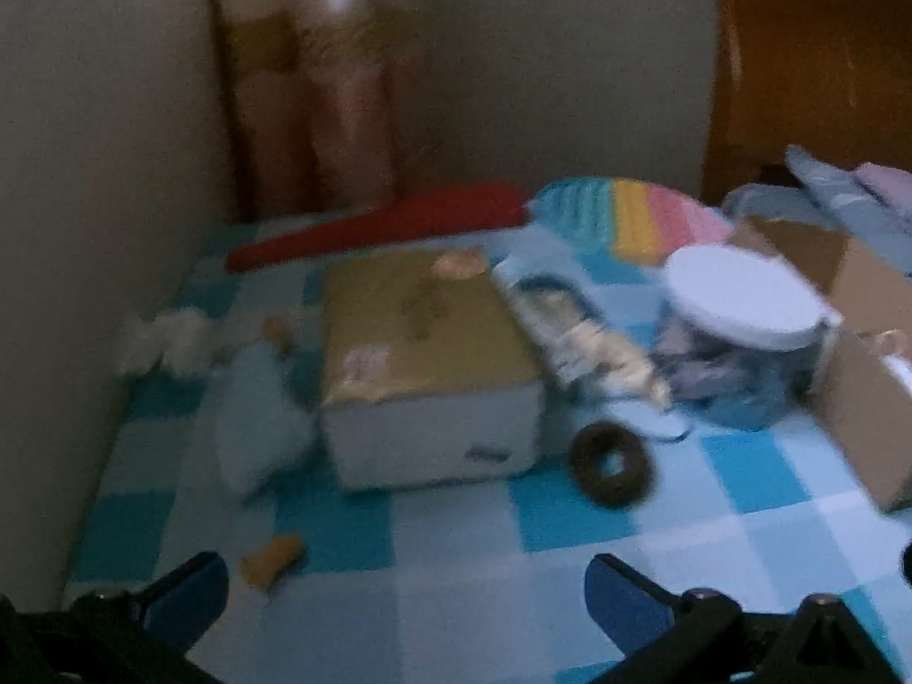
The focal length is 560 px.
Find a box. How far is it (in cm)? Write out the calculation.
Location: (431, 377)
Edges: (322, 375), (536, 356)
Size in pixels = sqrt((536 - 322)^2 + (375 - 356)^2) = 215 px
Physical size ≈ 9.1 cm
Distance = focal length * physical size / size in pixels = 560 * 9.1 / 215 = 23.7 cm
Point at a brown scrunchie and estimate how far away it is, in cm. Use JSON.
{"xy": [618, 489], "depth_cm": 23.9}
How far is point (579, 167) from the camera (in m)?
1.109
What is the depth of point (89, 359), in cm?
28.1
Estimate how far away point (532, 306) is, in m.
0.301
